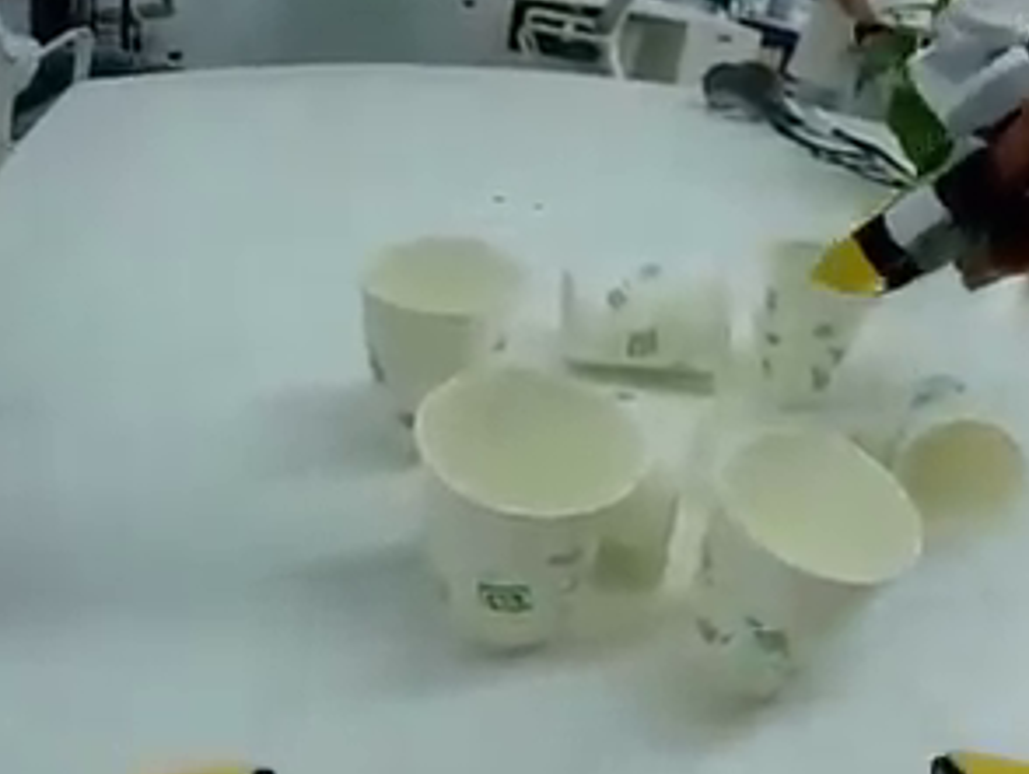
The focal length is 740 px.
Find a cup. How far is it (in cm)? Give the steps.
Pixel: (530, 457)
Edges: (449, 595), (567, 380)
Span in the image = sqrt((567 - 449)**2 + (595 - 380)**2) = 245 px
Actual span ~ 8.4 cm
Depth = focal length * actual span / span in the image = 740 * 8.4 / 245 = 25.4 cm
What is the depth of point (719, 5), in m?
3.63
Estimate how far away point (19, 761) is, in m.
0.17
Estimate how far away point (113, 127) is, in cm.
63.4
